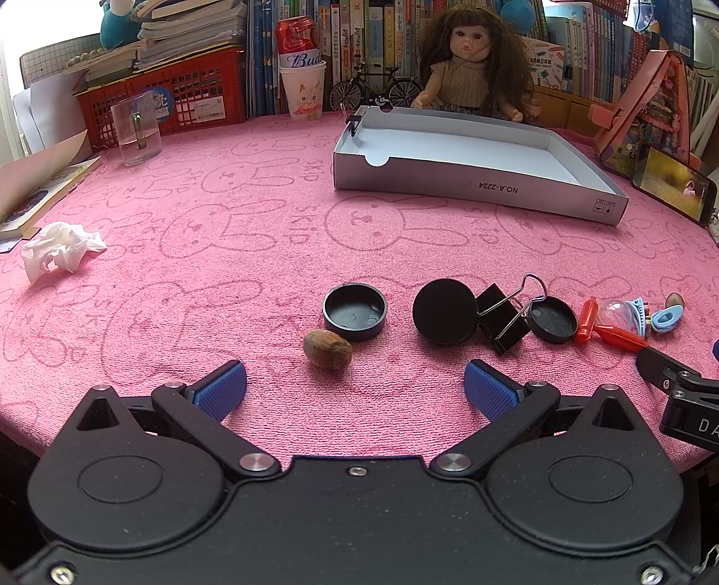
Question: Applying a synthetic depth-of-field filter focused right near the lens, which would lose more detail, the black round lid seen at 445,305 or the doll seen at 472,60?
Answer: the doll

Question: If the doll started tipping sideways toward the brown nut seen at 328,350, which side of the doll, right or left as the camera sees it, would need a brace?
Answer: left

Question: If you cut the picture in two and binned the half without the tissue, which half, left or right, did you bin?
Answer: right

Question: Measuring sideways from the doll, which edge of the frame, right or left, could a ruler reach only in the longest distance?
Answer: left

Question: Shifting the tissue which way, right or left in the camera view, would widen the horizontal gap between it and the black round lid?
Answer: left

Question: If the gripper were directly over the brown nut seen at 328,350 but should be over the black round lid, which way should it shift to correct the error, left or right?
Answer: right

